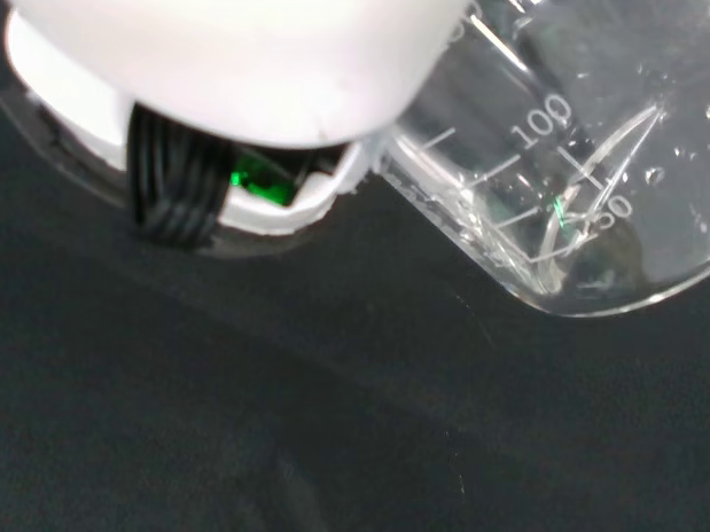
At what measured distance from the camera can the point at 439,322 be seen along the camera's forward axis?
0.870 feet

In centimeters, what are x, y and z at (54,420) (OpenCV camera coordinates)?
(-9.8, 5.0, 23.1)

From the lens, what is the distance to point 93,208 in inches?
9.81

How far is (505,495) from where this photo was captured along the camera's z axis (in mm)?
256

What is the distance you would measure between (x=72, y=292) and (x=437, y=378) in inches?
5.21

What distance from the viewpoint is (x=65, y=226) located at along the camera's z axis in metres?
0.246

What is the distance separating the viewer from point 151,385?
0.786ft

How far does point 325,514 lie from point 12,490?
10.1 cm

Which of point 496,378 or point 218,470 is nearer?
point 218,470

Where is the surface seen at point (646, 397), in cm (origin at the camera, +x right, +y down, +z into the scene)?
(11.4, 5.1, 27.5)

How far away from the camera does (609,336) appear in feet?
0.912

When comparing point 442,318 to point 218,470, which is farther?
point 442,318

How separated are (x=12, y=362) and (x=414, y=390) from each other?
5.40 inches

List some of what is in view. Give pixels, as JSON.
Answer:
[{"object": "held beaker", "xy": [568, 172]}]

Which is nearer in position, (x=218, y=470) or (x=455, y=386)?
(x=218, y=470)

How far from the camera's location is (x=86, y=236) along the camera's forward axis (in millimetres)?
246

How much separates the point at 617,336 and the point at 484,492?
0.270 feet

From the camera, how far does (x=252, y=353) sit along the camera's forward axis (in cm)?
24.9
